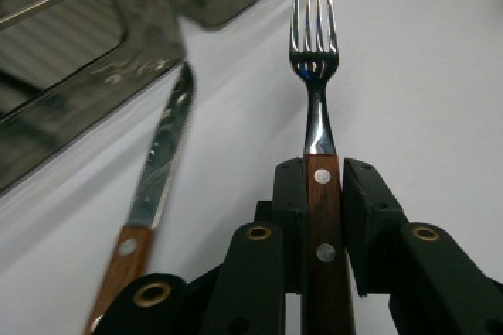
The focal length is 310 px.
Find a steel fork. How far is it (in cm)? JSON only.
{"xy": [313, 60], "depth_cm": 14.1}
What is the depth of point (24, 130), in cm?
13.2
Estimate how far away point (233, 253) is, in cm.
6.3
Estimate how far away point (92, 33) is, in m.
0.134
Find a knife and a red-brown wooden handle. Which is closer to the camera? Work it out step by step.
Knife: pixel (133, 241), depth ~ 12.5 cm
Red-brown wooden handle: pixel (328, 318), depth ~ 7.6 cm
Compare the depths: 7.6 < 12.5
Answer: red-brown wooden handle
